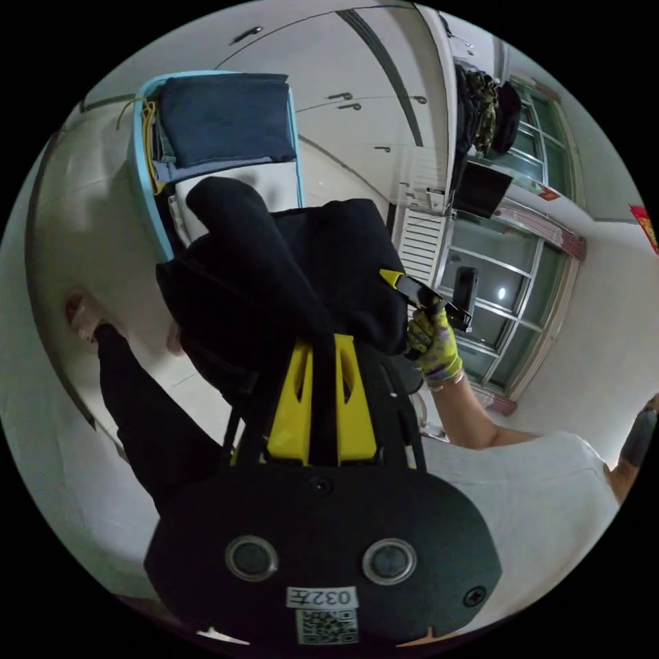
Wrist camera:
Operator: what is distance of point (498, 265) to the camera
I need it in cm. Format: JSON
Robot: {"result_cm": 186.7}
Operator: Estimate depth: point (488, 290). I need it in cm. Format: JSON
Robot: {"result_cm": 205.7}
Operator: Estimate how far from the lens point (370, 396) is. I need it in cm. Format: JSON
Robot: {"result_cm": 8.2}
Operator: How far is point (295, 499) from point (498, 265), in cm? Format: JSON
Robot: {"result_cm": 301.5}
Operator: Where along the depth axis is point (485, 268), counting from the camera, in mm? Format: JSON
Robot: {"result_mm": 1974}
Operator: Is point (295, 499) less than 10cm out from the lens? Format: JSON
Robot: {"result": true}
